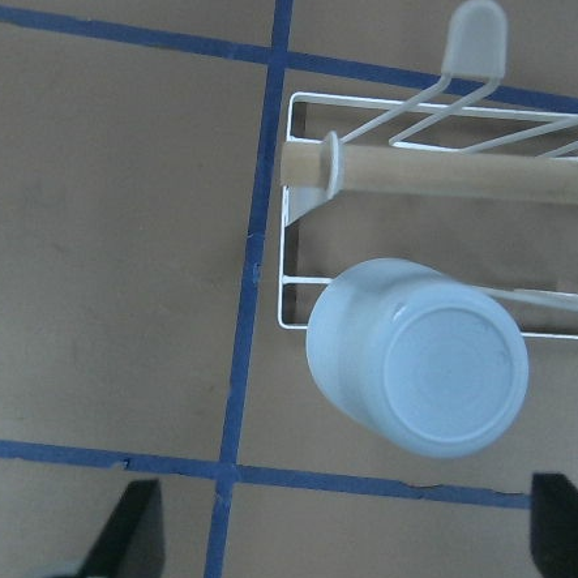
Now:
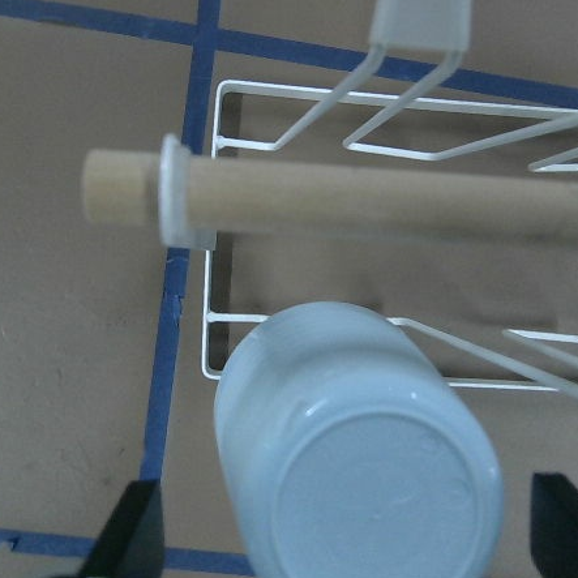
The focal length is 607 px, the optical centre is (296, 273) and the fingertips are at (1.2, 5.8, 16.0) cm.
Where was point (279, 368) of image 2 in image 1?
[374, 290]
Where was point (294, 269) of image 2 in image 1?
[349, 243]
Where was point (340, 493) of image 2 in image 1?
[426, 359]
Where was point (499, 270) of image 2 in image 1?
[511, 242]
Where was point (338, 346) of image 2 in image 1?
[412, 275]
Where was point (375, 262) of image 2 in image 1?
[412, 237]
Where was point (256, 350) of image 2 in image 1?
[346, 287]
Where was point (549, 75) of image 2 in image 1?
[549, 86]
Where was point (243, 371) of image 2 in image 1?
[340, 299]
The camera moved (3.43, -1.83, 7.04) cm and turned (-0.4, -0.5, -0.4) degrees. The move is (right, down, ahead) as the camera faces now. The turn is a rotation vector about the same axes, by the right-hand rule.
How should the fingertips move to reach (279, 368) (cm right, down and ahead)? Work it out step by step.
Match in image 1: (374, 290)
Lens distortion: small
With the camera's turn undone = (374, 290) rotated by (0.4, 0.5, 0.4) degrees = (379, 286)
Shift in x = 379 − 279 = 100 px
Pixels from centre = 379 − 296 = 83 px
Depth = (focal length × move right − pixels from centre × move ahead) / shift = (607 × 3.43 − 83 × 7.04) / 100 = (2082.01 − 584.32) / 100 = 1497.69 / 100 = 15.0 cm
Right of the camera = (x − centre x) × depth / focal length = (279 − 296) × 15.0 / 607 = -0.4 cm
Down from the camera = (y − centre y) × depth / focal length = (368 − 273) × 15.0 / 607 = 2.3 cm
From the fingertips = (right, down, depth) − fingertips = (-0.4, 2.3, 15.0) − (1.2, 5.8, 16.0) = (-1.6, -3.5, -1.0) cm
Between the fingers? no
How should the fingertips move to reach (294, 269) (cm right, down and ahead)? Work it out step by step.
Match in image 1: (349, 243)
Lens distortion: small
With the camera's turn undone = (349, 243) rotated by (0.4, 0.5, 0.4) degrees = (355, 239)
Shift in x = 355 − 294 = 61 px
Pixels from centre = 355 − 296 = 59 px
Depth = (focal length × move right − pixels from centre × move ahead) / shift = (607 × 3.43 − 59 × 7.04) / 61 = (2082.01 − 415.36) / 61 = 1666.65 / 61 = 27.3 cm
Right of the camera = (x − centre x) × depth / focal length = (294 − 296) × 27.3 / 607 = -0.1 cm
Down from the camera = (y − centre y) × depth / focal length = (269 − 273) × 27.3 / 607 = -0.2 cm
From the fingertips = (right, down, depth) − fingertips = (-0.1, -0.2, 27.3) − (1.2, 5.8, 16.0) = (-1.3, -6.0, 11.3) cm
Between the fingers? no
